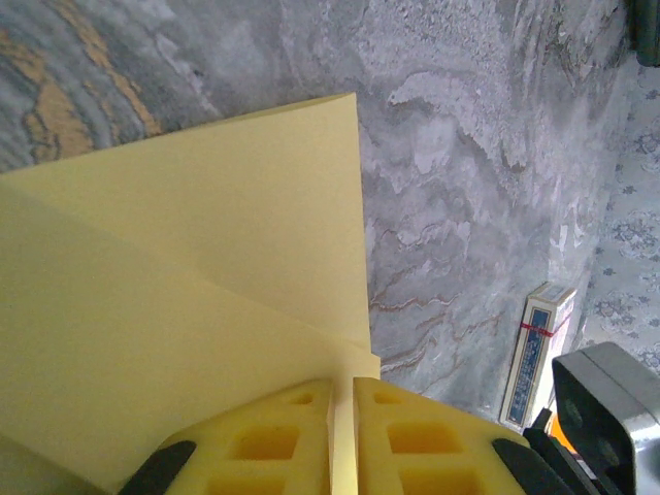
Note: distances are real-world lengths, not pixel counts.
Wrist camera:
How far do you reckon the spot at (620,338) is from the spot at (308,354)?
about 64.9 cm

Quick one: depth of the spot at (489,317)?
about 19.6 cm

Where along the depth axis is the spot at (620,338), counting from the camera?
about 57.3 cm

